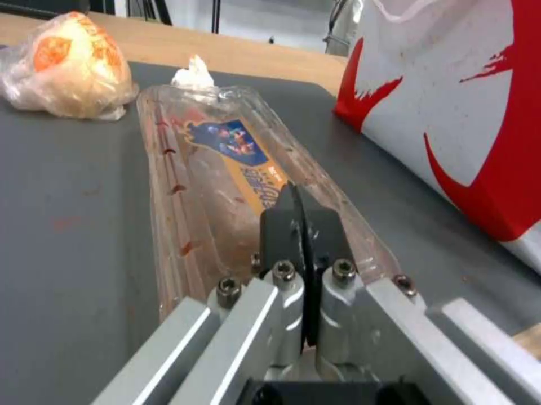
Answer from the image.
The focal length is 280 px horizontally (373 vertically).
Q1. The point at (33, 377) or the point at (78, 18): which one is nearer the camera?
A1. Looks like the point at (33, 377).

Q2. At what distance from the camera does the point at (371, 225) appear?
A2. It's roughly 21.5 centimeters from the lens.

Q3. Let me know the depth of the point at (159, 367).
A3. The point at (159, 367) sits about 6.8 centimeters away.

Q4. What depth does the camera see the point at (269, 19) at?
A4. 286.1 centimeters.

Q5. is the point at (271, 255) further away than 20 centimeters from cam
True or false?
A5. False

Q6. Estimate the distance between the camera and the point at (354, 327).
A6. Looks like 8.8 centimeters.

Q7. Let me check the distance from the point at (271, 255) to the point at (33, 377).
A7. 9.8 centimeters or so.

